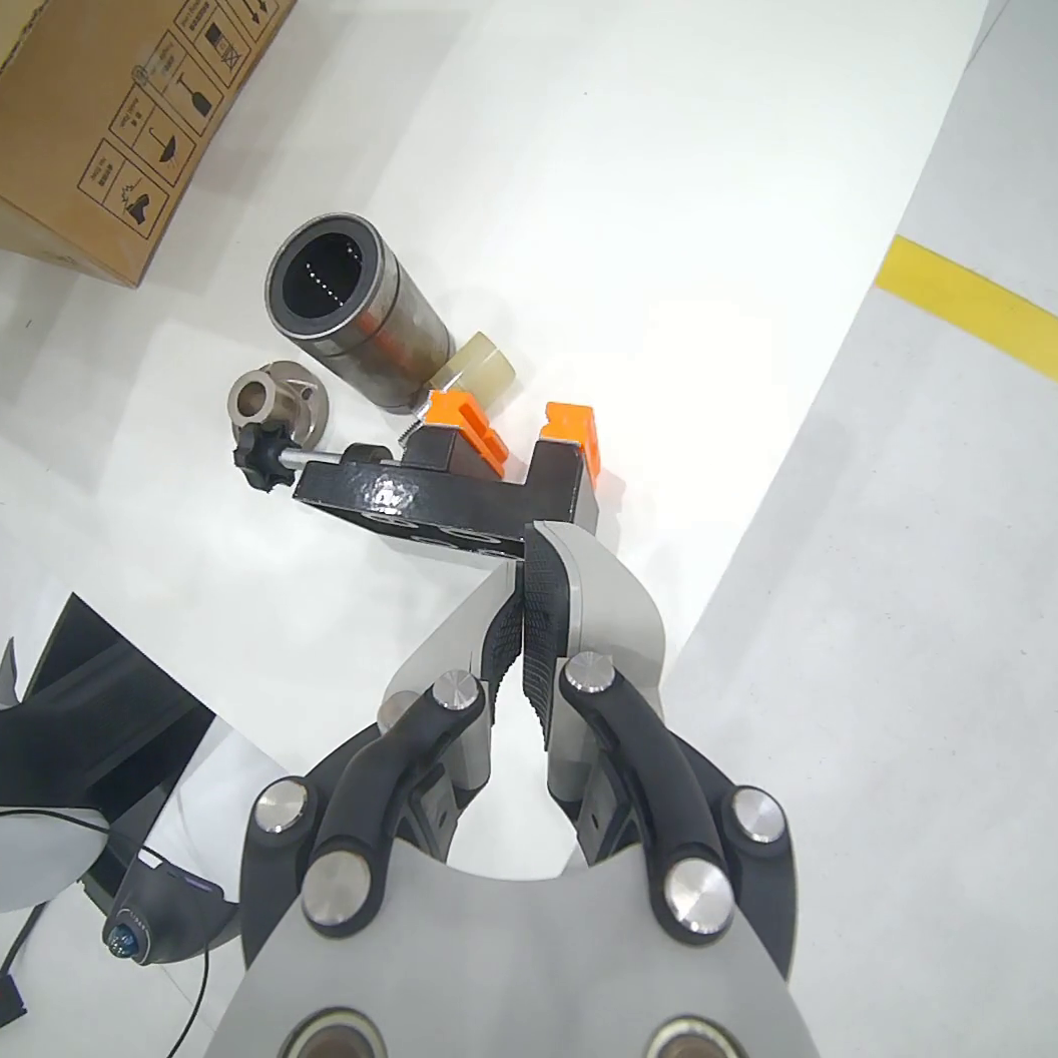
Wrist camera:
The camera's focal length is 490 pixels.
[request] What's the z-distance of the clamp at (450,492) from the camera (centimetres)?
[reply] about 16 cm
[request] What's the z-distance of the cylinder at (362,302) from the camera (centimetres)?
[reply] about 17 cm
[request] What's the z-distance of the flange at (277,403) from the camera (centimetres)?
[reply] about 23 cm
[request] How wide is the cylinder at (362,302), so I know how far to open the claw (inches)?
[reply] about 2 in
